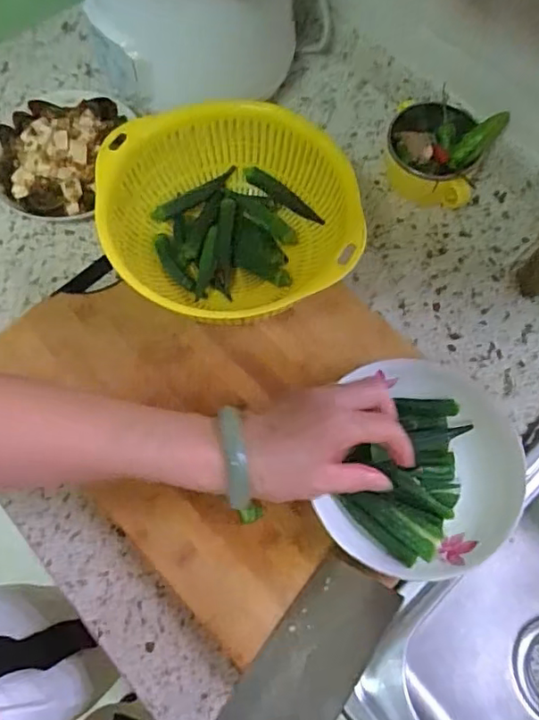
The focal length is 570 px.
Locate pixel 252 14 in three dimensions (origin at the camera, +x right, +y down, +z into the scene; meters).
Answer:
(-0.016, -0.322, 0.535)

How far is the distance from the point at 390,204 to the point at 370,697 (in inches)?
18.08

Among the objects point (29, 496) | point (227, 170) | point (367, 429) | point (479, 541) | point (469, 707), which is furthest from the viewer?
point (469, 707)

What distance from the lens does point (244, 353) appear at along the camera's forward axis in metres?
0.527

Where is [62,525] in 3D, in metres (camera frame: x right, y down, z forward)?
(-0.176, 0.141, 0.488)

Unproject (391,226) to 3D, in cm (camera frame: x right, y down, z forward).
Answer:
(12.7, -13.9, 59.8)

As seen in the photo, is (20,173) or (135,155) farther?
(20,173)

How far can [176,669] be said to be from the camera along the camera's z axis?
1.467 feet

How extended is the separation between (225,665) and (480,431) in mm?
275

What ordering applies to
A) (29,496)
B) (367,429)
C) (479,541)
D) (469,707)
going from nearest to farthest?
(367,429) → (479,541) → (29,496) → (469,707)

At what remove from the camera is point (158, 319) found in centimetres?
53.4

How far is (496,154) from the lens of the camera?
0.599 m

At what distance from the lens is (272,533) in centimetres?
46.5

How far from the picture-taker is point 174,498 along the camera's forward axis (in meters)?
0.475

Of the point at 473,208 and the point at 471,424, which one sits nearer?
the point at 471,424

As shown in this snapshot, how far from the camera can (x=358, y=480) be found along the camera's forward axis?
15.35 inches

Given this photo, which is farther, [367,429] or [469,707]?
[469,707]

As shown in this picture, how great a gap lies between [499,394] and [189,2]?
44.8cm

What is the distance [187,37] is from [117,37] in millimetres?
70

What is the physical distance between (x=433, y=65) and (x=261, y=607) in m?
0.547

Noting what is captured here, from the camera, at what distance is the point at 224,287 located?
0.529 m

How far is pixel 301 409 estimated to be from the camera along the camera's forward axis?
373 millimetres

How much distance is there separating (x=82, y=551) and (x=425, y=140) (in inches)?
19.65
